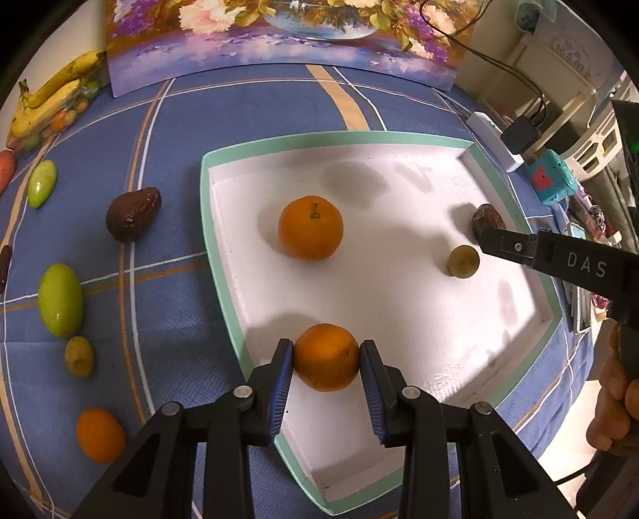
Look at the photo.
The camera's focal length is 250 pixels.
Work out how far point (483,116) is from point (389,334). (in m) 0.40 m
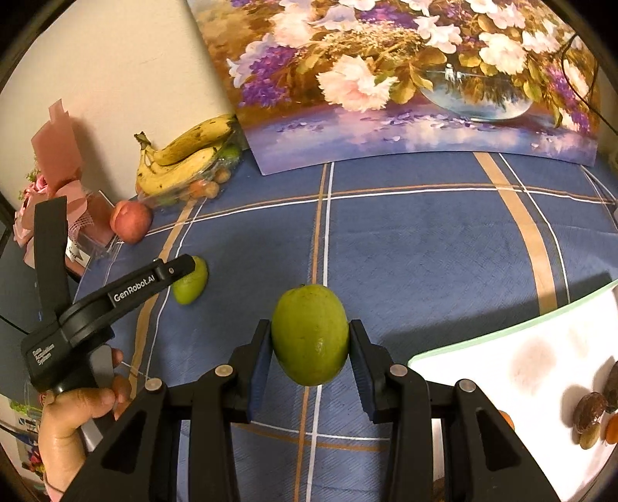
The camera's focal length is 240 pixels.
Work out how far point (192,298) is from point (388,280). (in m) 0.19 m
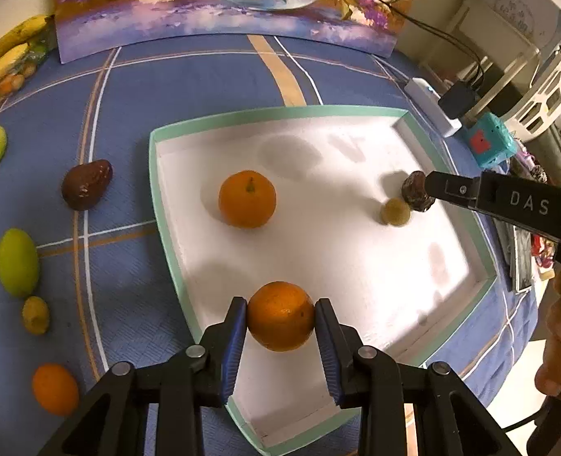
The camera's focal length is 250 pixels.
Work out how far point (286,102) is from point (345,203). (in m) 0.12 m
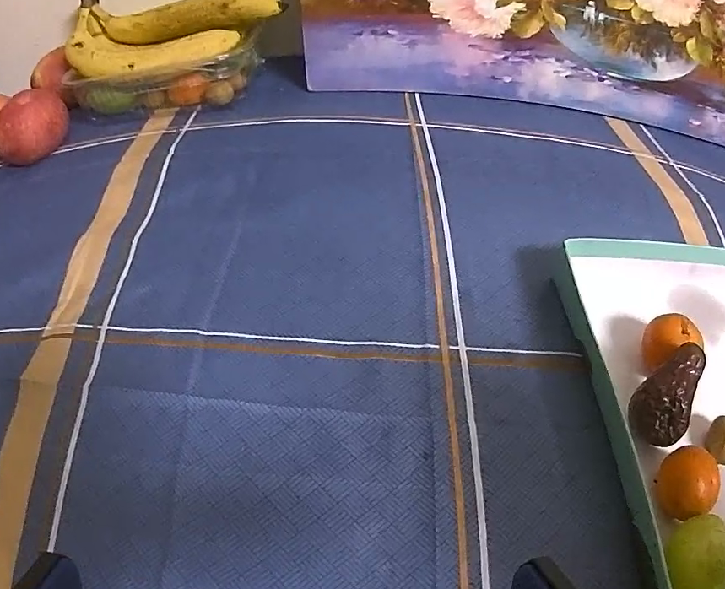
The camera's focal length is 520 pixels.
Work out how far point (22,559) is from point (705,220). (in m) 0.51 m
